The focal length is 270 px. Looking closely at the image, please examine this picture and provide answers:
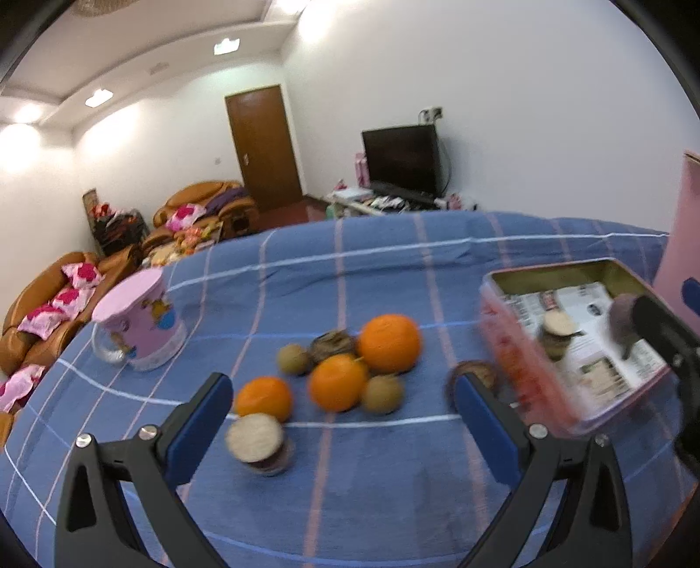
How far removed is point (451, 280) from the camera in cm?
25.1

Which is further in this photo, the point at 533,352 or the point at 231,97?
the point at 231,97

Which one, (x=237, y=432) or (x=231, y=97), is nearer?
(x=237, y=432)

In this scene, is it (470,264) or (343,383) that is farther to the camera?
(470,264)

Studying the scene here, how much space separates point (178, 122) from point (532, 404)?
14.892 feet

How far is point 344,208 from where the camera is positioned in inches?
83.46

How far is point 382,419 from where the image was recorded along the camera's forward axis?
163mm

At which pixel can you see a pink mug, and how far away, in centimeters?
[140, 323], 21.1 centimeters

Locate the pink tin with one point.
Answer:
[525,376]

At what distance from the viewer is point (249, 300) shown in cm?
29.3

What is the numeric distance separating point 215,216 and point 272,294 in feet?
10.254

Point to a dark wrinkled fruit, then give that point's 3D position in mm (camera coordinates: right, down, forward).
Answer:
(332, 342), at (-7, 33, 203)

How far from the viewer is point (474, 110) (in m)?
1.007

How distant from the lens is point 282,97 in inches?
128.18

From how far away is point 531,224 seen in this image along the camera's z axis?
9.78 inches

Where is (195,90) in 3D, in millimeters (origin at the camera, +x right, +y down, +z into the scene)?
(-2196, -3123, 2635)

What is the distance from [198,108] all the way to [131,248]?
2286mm

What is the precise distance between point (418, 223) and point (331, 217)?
233.0 cm

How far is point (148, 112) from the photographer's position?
2447 mm

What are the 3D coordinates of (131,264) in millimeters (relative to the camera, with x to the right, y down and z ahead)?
(-2415, -396, 2370)
